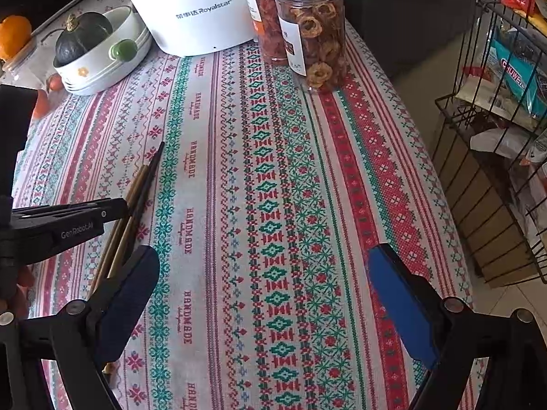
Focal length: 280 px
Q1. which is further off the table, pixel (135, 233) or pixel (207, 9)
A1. Pixel (207, 9).

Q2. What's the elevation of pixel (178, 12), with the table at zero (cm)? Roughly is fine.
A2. 8 centimetres.

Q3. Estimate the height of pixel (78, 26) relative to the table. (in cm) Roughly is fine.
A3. 11 centimetres.

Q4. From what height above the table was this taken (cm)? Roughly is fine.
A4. 19 centimetres.

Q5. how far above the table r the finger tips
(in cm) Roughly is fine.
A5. 7 centimetres.

